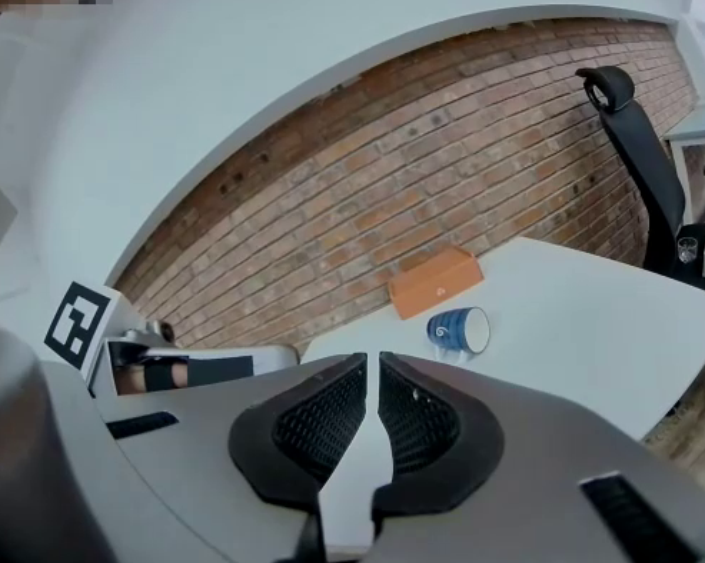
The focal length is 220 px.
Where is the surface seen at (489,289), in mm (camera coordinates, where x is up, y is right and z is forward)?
(-26, 320, 456)

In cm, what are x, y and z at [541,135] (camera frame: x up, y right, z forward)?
(46.0, 61.7, 45.7)

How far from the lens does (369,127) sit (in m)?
0.542

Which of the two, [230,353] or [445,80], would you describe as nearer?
[230,353]

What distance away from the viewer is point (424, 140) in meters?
0.533

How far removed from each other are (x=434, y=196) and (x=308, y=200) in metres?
0.386

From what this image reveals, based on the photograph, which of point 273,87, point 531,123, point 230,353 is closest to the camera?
point 230,353

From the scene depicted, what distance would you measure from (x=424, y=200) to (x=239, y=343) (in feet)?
2.911

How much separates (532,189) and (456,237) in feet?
1.025

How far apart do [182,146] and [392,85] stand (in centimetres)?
67.7

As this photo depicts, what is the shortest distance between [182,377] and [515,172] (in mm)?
833

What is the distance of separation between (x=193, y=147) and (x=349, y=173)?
19.11 inches

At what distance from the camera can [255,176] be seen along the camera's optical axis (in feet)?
2.082

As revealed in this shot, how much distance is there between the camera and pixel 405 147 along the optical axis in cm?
54.8

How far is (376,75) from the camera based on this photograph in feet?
1.577

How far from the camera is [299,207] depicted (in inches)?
25.51

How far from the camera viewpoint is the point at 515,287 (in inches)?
15.71

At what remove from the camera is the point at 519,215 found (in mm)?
556

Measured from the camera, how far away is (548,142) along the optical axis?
45.9 centimetres

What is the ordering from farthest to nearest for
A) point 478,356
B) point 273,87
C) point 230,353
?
point 273,87, point 478,356, point 230,353

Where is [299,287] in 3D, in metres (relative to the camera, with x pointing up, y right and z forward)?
(-0.024, -0.179, 0.732)

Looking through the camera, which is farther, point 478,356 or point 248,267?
point 248,267
